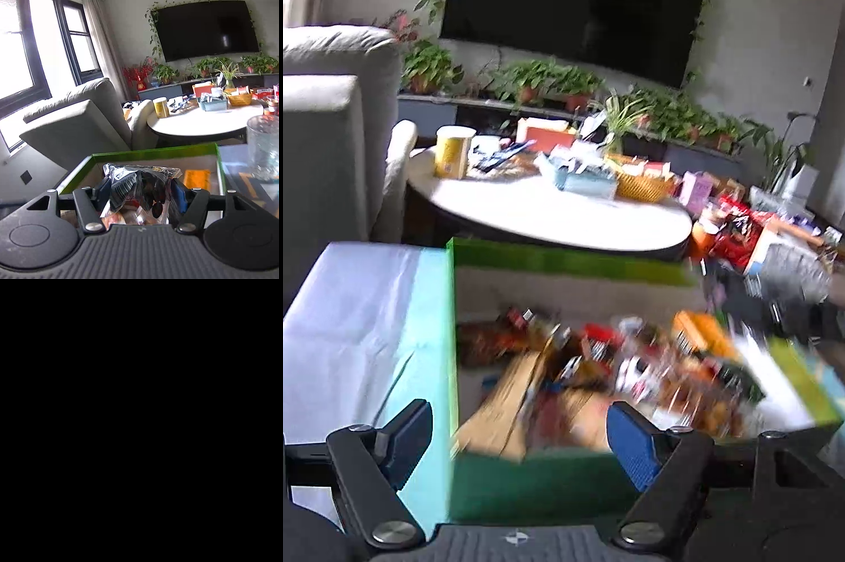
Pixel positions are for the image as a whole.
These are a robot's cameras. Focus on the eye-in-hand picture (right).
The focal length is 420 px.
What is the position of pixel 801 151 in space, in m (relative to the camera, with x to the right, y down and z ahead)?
(1.970, -1.079, 2.974)

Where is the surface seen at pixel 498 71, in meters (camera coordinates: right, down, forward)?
(-0.361, -1.265, 2.315)

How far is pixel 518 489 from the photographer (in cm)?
19.0

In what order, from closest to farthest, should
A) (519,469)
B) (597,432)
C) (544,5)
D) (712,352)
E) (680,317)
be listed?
(519,469) < (597,432) < (712,352) < (680,317) < (544,5)

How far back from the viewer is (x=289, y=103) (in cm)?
38.3

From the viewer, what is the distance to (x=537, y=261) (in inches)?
14.20

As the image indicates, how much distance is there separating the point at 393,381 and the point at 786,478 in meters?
0.27

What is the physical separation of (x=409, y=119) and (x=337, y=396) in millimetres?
2260

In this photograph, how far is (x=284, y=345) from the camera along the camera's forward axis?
27.3 cm

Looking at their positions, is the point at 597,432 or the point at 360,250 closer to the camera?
the point at 597,432

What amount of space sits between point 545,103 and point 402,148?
68.38 inches

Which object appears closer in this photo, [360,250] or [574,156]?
[360,250]

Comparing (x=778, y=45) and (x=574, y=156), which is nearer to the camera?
(x=574, y=156)

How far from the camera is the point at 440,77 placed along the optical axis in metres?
2.13

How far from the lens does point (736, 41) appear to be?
8.318 ft

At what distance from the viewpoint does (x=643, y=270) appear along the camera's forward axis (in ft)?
1.29

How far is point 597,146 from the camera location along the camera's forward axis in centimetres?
133.6

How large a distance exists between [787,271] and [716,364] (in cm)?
17.0

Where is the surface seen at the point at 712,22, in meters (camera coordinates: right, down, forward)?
(1.084, -1.802, 2.434)

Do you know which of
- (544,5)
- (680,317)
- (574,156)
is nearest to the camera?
(680,317)

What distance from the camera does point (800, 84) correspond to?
2842mm

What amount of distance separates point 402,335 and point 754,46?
3299 mm

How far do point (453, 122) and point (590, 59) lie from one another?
3.133 feet
